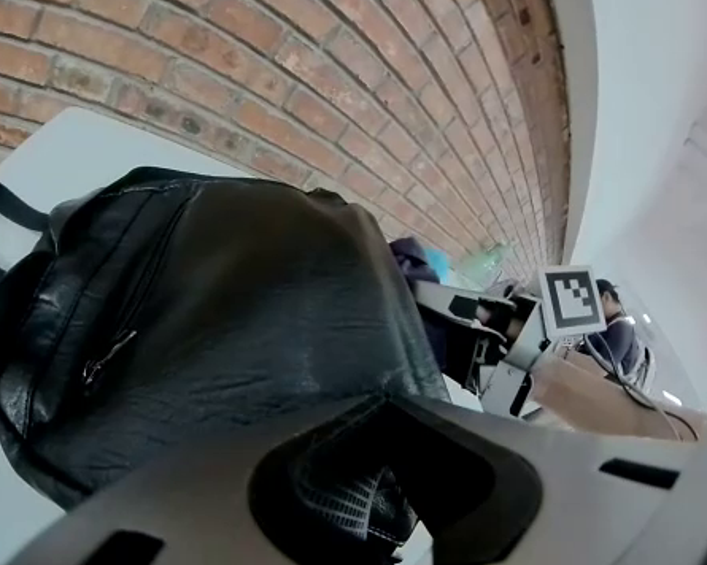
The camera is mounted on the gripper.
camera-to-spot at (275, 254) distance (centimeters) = 15.3
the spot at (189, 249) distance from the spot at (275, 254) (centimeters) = 5.8
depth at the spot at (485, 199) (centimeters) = 73.2
